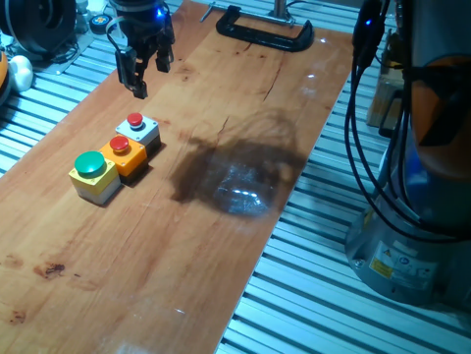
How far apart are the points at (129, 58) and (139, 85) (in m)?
0.07
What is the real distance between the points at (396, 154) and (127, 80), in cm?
45.7
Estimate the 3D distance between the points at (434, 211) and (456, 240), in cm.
5.7
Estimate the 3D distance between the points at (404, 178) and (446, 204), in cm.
6.8
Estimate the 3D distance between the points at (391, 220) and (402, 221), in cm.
2.1
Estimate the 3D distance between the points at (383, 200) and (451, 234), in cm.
10.6
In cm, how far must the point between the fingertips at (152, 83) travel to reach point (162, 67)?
4.4
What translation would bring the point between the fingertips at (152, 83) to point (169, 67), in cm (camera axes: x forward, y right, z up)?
1.6, 3.0, 3.3
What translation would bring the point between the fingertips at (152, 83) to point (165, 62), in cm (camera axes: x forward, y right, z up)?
0.9, 2.3, 4.1
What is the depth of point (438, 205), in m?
0.66
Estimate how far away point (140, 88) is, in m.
0.80
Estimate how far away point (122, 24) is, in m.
0.73
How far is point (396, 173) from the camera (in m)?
0.70
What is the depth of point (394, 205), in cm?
68.5
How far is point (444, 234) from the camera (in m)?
0.66
